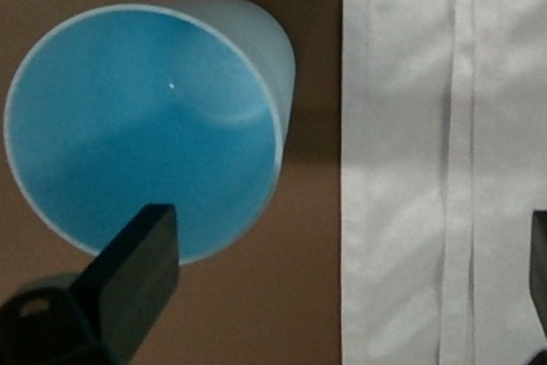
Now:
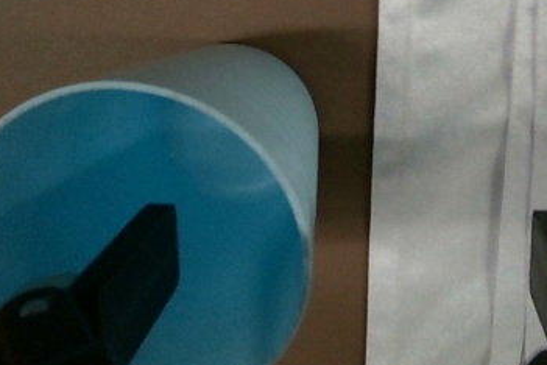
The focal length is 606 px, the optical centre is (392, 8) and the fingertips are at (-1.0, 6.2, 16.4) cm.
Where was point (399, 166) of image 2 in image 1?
[364, 96]
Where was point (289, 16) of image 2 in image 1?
out of view
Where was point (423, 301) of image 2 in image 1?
[387, 211]
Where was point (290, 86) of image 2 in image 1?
[269, 26]
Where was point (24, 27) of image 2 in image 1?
out of view
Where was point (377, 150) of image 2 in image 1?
[345, 84]
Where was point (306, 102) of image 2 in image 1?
[285, 44]
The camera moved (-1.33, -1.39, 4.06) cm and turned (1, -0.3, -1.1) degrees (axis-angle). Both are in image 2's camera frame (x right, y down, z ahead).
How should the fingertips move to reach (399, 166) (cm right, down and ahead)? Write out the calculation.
Same point in image 1: (364, 96)
Lens distortion: small
Without the rotation = (364, 96) rotated by (-1, 0.3, 1.1) degrees = (365, 106)
Disparity in y = 106 - 166 = -60 px
Pixels from centre = 106 - 8 = 98 px
Depth = (focal length * move down - pixels from centre * move ahead) / disparity = (606 * (-1.39) - 98 * 4.06) / (-60) = (-842.34 - 397.88) / (-60) = -1240.22 / (-60) = 20.7 cm
Right of the camera = (x - centre x) * depth / focal length = (399 - 392) * 20.7 / 606 = 0.2 cm
Down from the camera = (y - centre y) * depth / focal length = (166 - 8) * 20.7 / 606 = 5.4 cm
From the fingertips = (right, down, depth) - fingertips = (0.2, 5.4, 20.7) - (-1.0, 6.2, 16.4) = (1.2, -0.8, 4.3) cm
Between the fingers? no
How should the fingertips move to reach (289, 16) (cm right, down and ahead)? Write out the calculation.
Same point in image 1: out of view, so can't triangulate
Estimated depth ~ 19.9 cm
Right of the camera = (x - centre x) * depth / focal length = (289 - 392) * 19.9 / 606 = -3.4 cm
Down from the camera = (y - centre y) * depth / focal length = (16 - 8) * 19.9 / 606 = 0.3 cm
From the fingertips = (right, down, depth) - fingertips = (-3.4, 0.3, 19.9) - (-1.0, 6.2, 16.4) = (-2.4, -5.9, 3.5) cm
Between the fingers? no
